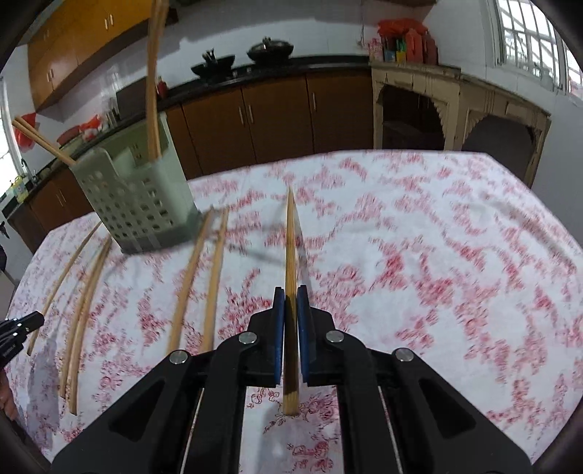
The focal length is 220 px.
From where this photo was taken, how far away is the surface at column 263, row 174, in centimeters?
35cm
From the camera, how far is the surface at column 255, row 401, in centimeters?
12cm
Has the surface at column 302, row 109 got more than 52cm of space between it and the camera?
Yes
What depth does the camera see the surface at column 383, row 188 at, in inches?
11in
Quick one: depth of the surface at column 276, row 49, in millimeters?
1062mm
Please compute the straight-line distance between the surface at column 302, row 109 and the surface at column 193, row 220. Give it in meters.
1.22m
